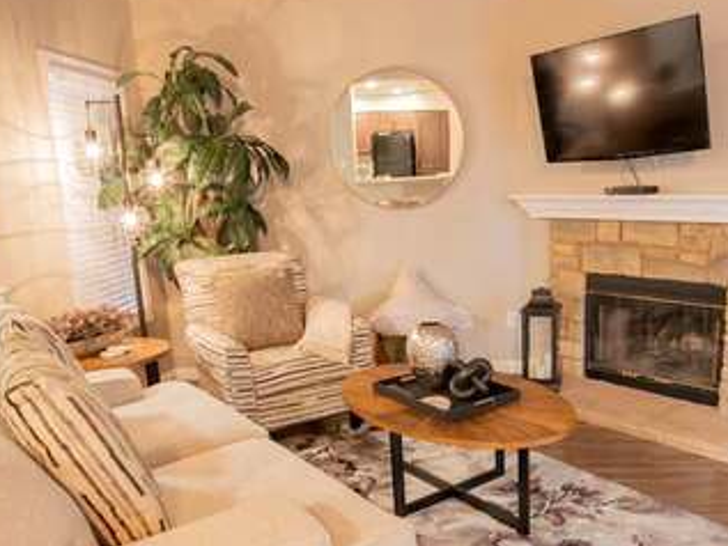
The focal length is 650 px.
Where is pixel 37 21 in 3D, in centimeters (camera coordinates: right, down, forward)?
(-159, -124, 373)

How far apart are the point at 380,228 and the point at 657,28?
2.08m

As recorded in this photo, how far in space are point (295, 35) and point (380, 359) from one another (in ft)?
7.01

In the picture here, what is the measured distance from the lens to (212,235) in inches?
171

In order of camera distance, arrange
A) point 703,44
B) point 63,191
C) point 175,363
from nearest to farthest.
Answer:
point 703,44 → point 63,191 → point 175,363

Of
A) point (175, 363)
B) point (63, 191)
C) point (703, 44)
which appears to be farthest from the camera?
point (175, 363)

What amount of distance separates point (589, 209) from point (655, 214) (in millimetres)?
437

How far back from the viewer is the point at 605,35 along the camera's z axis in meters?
3.70

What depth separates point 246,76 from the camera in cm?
451

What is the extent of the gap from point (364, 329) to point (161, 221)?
1.44 m

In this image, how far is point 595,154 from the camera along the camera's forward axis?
11.9 ft

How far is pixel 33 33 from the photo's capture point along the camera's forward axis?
369cm

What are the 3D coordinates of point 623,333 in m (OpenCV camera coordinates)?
(1.63, 0.38, 3.84)

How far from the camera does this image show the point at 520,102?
4.24 meters

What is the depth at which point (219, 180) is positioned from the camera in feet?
13.5

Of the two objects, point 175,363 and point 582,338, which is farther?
point 175,363

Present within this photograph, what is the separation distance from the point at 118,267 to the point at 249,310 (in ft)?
4.05

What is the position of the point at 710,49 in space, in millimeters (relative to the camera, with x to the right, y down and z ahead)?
(1795, -1152, 3232)

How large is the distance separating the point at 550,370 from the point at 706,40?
2.03 metres

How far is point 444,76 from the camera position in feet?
14.3

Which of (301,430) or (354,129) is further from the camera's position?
(354,129)

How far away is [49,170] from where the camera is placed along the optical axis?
3.77 metres

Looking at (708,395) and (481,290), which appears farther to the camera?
(481,290)
